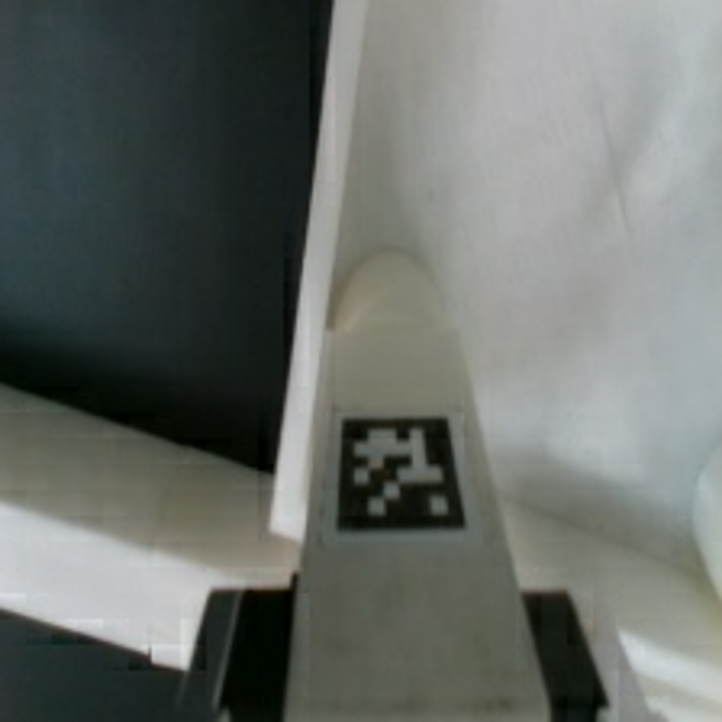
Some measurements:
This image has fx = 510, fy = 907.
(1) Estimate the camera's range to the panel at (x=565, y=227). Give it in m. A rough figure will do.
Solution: 0.14 meters from the camera.
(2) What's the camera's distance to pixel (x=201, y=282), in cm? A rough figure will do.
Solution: Around 15 centimeters.
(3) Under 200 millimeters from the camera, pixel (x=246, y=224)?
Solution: Yes
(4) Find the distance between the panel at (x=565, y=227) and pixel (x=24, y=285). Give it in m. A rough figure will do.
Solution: Roughly 0.15 meters in a straight line.
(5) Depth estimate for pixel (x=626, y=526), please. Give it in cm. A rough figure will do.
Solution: I'd estimate 16 centimeters.
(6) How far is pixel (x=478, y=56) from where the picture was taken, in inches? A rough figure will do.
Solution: I'd say 5 inches.
